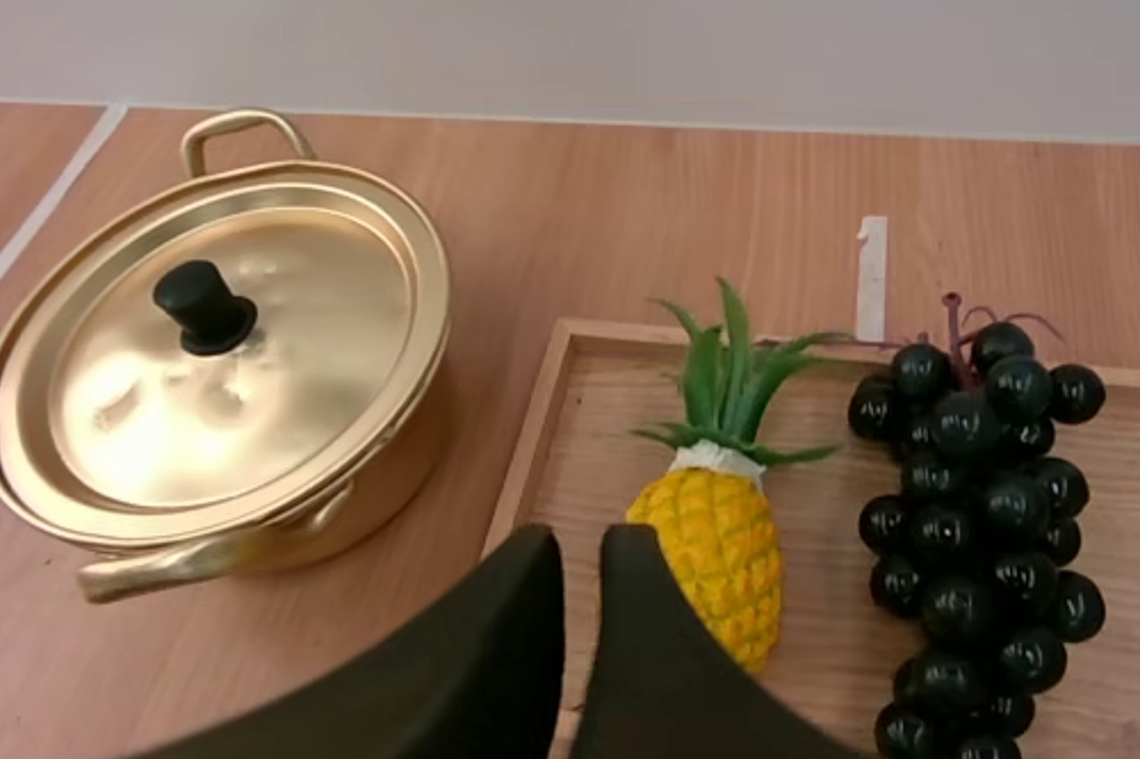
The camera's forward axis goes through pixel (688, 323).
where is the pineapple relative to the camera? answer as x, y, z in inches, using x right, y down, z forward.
(0.2, 2.2, 10.7)
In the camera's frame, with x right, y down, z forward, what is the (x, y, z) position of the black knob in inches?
(-6.5, 0.0, 12.0)
